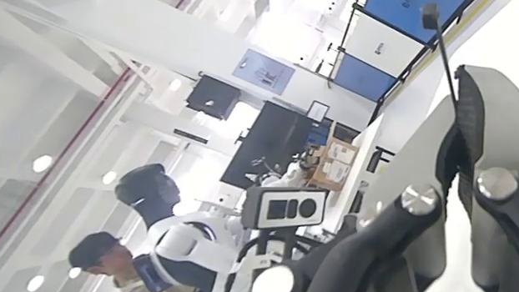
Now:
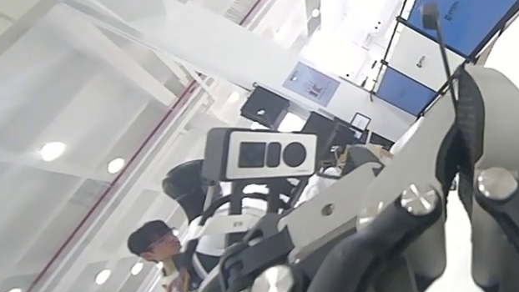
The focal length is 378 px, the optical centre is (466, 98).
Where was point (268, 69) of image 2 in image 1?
[214, 57]
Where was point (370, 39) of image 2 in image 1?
[323, 21]
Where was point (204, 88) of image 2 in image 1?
[140, 77]
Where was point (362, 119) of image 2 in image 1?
[320, 107]
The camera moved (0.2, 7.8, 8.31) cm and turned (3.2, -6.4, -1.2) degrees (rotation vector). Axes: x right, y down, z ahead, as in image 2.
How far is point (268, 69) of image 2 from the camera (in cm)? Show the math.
Same point in image 1: (214, 57)
Lens distortion: too large to triangulate
Depth by eye ≈ 539.4 cm
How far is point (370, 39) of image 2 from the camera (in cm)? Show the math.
Same point in image 1: (323, 21)
Lens distortion: small
With the camera's turn undone = (323, 21) rotated by (-3.2, 6.4, 1.2) degrees = (372, 43)
Shift in y = 43 - 39 = 4 px, too small to triangulate
Depth by eye ≈ 780.7 cm
